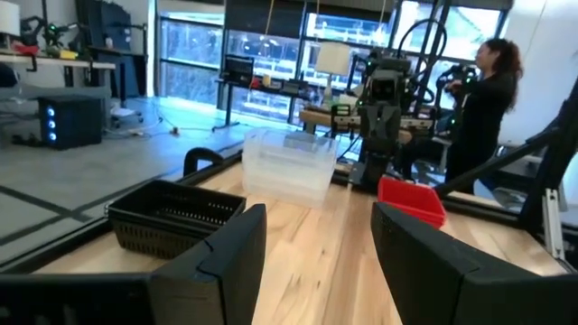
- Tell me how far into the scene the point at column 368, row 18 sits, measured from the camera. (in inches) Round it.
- 148 in
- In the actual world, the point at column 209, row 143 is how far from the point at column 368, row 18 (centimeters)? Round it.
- 262 cm
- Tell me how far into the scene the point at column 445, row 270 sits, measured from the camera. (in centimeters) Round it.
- 6 cm
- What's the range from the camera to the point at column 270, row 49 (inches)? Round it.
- 166 in
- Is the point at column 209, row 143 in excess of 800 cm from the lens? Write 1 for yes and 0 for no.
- 0
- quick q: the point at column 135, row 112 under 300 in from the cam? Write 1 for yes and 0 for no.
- 1
